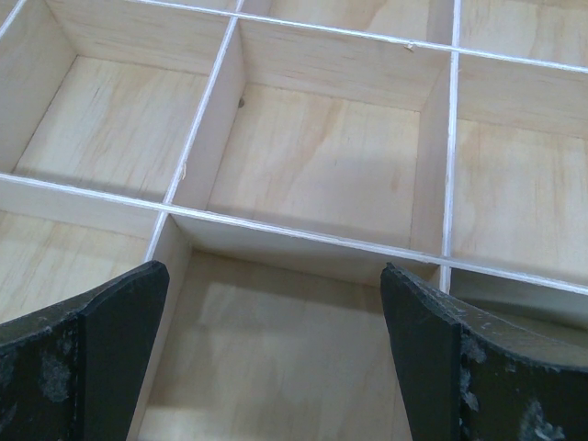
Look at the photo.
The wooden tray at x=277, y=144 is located 4 in from the end effector's fingertips.
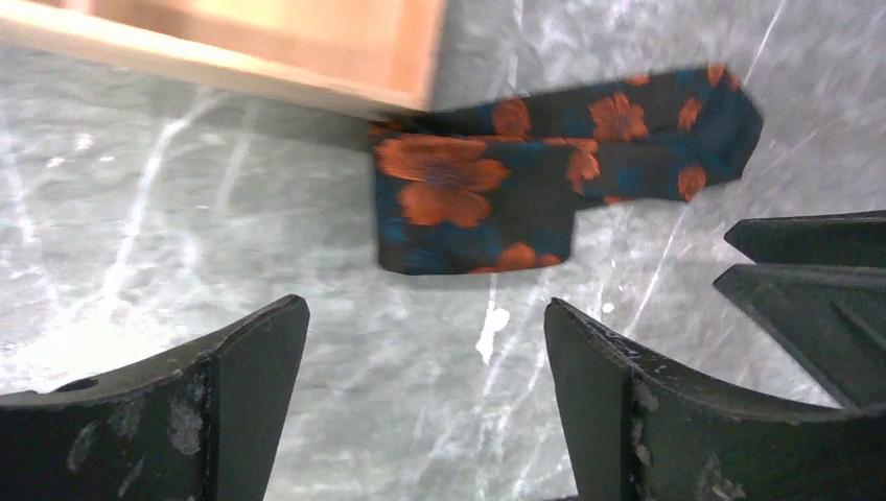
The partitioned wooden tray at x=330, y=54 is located 5 in from the end effector's fingertips.
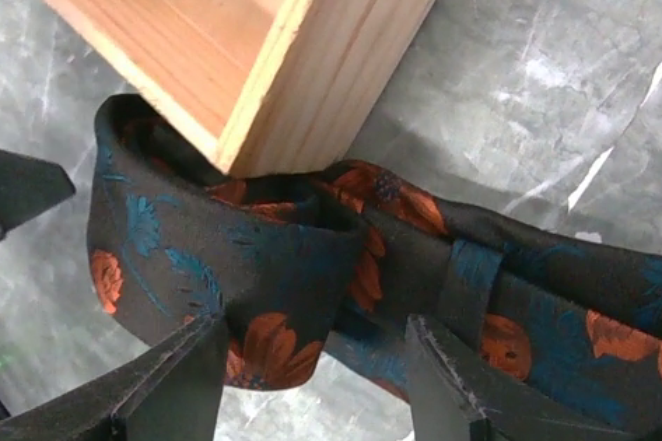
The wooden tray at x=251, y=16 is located 4 in from the end effector's fingertips.
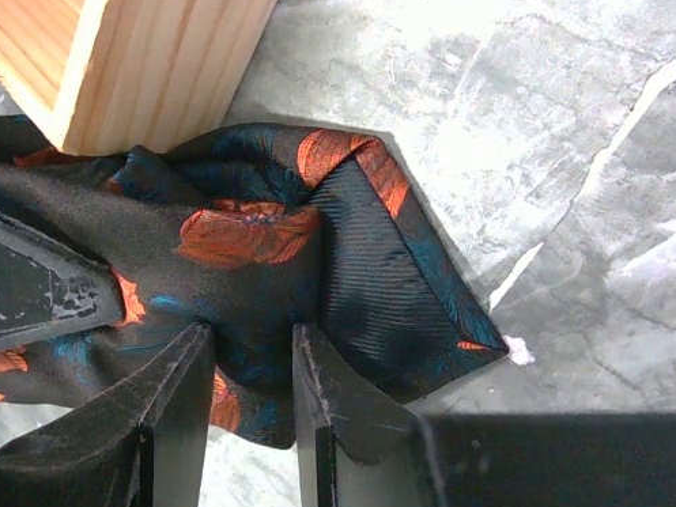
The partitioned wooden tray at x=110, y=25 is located 3 in from the end effector's fingertips.
